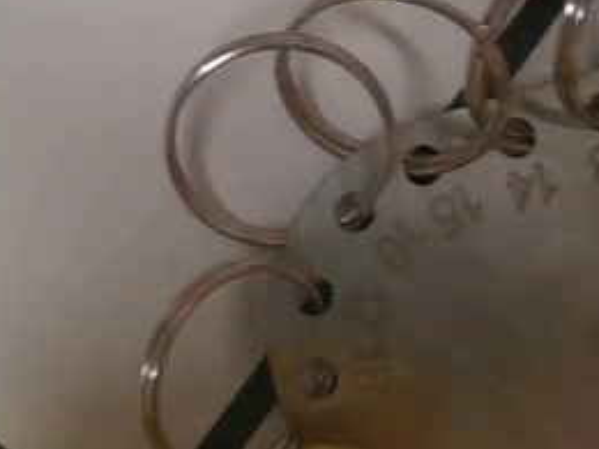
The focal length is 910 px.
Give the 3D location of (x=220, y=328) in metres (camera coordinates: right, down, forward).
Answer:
(-0.009, 0.011, 0.096)

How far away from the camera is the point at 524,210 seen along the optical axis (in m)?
0.101

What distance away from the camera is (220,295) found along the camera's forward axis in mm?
96

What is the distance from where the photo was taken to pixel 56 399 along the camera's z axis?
9.4cm

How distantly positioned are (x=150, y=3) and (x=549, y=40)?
0.043m

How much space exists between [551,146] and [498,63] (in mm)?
11

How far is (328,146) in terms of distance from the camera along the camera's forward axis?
9.7 centimetres

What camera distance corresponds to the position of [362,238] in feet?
0.322

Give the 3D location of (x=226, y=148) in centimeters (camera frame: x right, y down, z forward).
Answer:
(-0.8, -0.8, 9.6)

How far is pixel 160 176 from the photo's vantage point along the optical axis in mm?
95

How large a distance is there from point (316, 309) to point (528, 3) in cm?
4.0

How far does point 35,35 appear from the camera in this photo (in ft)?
0.300

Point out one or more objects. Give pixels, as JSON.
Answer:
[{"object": "keyring", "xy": [503, 90]}]

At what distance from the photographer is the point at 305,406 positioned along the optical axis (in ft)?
0.320

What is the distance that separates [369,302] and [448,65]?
2.7 cm
